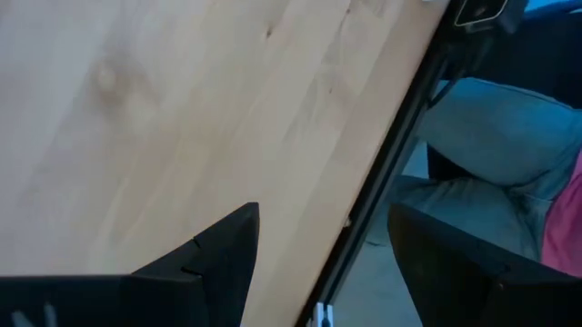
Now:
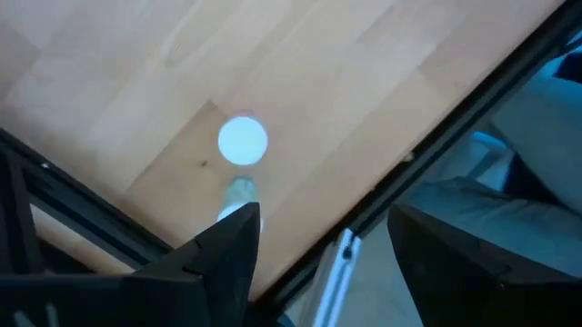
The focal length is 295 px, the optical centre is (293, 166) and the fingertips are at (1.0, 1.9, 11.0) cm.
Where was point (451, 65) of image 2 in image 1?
[356, 143]
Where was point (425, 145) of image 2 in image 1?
[357, 209]
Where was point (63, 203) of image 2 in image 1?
out of view
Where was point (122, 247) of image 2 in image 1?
out of view
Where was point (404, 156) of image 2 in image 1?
[344, 222]
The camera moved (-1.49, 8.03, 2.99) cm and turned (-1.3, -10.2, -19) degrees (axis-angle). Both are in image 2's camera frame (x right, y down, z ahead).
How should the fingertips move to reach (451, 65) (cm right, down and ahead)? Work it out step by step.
Match in image 1: (356, 143)
Lens distortion: small
Without the rotation = (356, 143) rotated by (1.3, 10.2, 19) degrees = (418, 167)
Disparity in y = 167 − 65 = 102 px
Pixels from centre = 167 − 166 = 1 px
Depth = (focal length × move down − pixels from centre × move ahead) / disparity = (295 × 8.03 − 1 × 2.99) / 102 = (2368.85 − 2.99) / 102 = 2365.86 / 102 = 23.2 cm
Right of the camera = (x − centre x) × depth / focal length = (451 − 293) × 23.2 / 295 = 12.4 cm
Down from the camera = (y − centre y) × depth / focal length = (65 − 166) × 23.2 / 295 = -7.9 cm
From the fingertips = (right, down, depth) − fingertips = (12.4, -7.9, 23.2) − (1.0, 1.9, 11.0) = (11.4, -9.8, 12.2) cm
Between the fingers? no
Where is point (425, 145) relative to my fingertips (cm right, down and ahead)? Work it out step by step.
Match in image 1: (357, 209)
Lens distortion: small
Without the rotation = (357, 209) rotated by (1.3, 10.2, 19) degrees = (396, 233)
Disparity in y = 233 − 145 = 88 px
Pixels from centre = 233 − 166 = 67 px
Depth = (focal length × move down − pixels from centre × move ahead) / disparity = (295 × 8.03 − 67 × 2.99) / 88 = (2368.85 − 200.33) / 88 = 2168.52 / 88 = 24.6 cm
Right of the camera = (x − centre x) × depth / focal length = (425 − 293) × 24.6 / 295 = 11.0 cm
Down from the camera = (y − centre y) × depth / focal length = (145 − 166) × 24.6 / 295 = -1.8 cm
From the fingertips = (right, down, depth) − fingertips = (11.0, -1.8, 24.6) − (1.0, 1.9, 11.0) = (10.0, -3.7, 13.6) cm
Between the fingers? no
